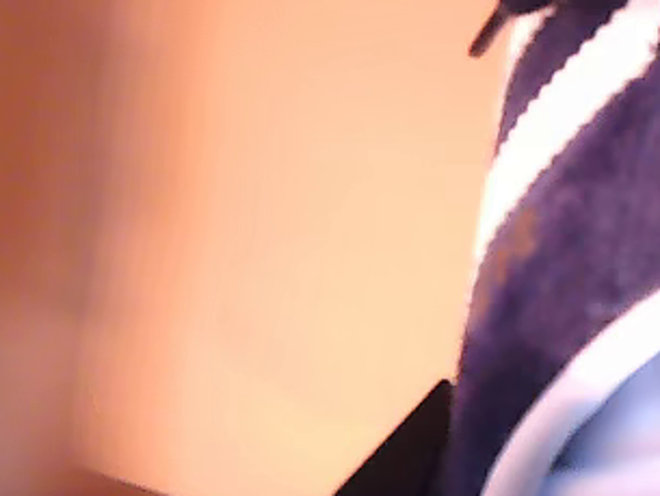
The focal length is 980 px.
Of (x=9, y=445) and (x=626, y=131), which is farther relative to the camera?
(x=9, y=445)

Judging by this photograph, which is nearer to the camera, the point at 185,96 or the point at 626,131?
the point at 626,131

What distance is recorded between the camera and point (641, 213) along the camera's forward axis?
0.07m

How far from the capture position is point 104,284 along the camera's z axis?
0.39m

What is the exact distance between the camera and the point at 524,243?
0.255ft

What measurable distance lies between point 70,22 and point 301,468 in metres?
0.18

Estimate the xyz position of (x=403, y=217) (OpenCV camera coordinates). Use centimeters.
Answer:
(2.5, -1.0, 33.9)

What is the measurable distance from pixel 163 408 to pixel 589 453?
1.086 ft

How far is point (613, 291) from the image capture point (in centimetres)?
7.1

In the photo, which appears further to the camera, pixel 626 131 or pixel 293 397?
pixel 293 397

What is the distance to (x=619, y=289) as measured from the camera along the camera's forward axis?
71mm

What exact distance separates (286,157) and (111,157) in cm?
7.0

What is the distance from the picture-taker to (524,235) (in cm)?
7.8

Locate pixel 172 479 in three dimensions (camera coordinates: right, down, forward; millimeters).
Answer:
(-58, 87, 387)

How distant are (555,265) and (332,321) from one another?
0.28 meters

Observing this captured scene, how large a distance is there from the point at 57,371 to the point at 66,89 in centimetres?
10.5

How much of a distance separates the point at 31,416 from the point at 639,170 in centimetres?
34.3

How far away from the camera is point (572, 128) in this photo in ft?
0.26

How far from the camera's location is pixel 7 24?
345 mm

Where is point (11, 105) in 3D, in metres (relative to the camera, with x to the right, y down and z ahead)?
(-0.108, -0.050, 0.355)

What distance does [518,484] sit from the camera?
0.08m
